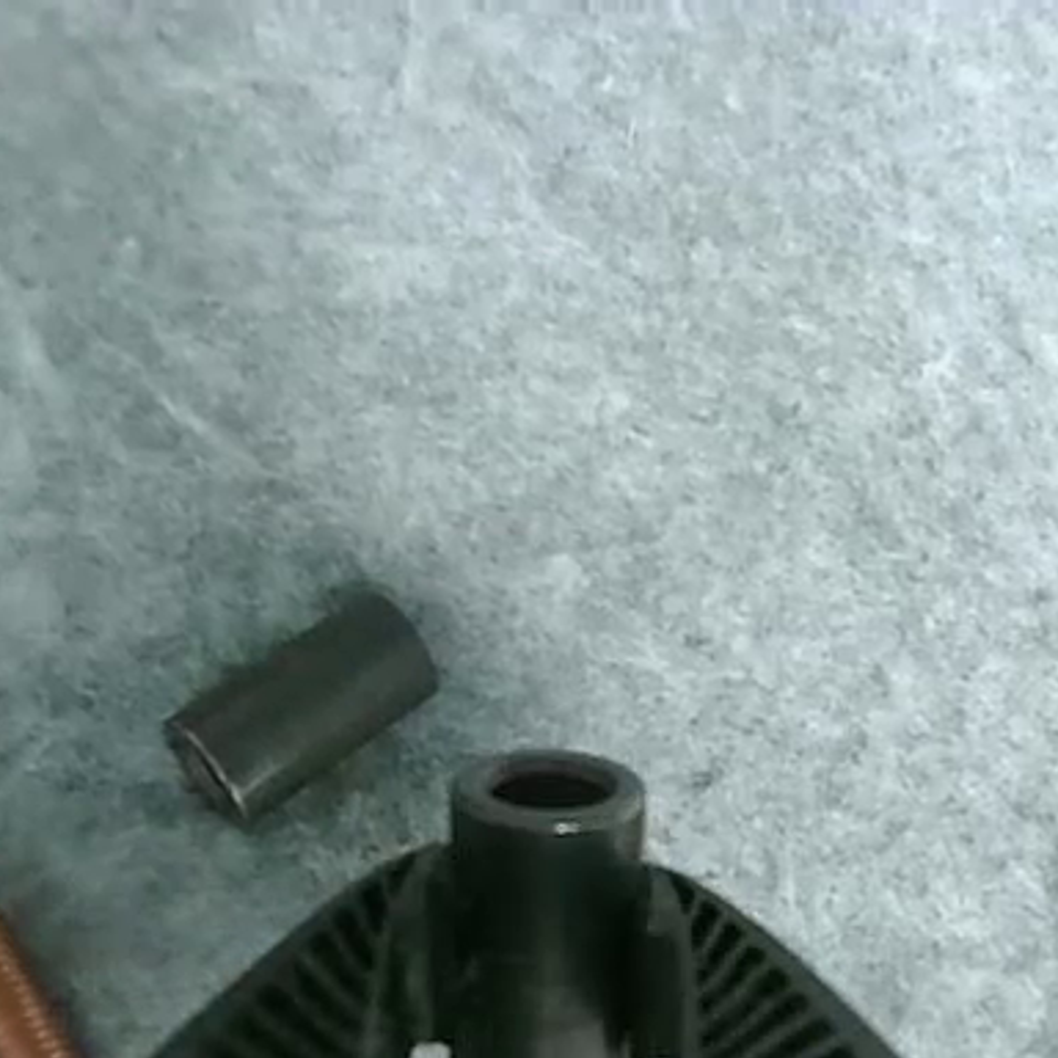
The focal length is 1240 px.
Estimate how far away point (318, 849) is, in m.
0.171
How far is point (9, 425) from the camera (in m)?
0.175
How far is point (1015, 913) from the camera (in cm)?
20.8
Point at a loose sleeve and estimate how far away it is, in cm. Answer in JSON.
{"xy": [301, 703], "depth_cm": 16.5}
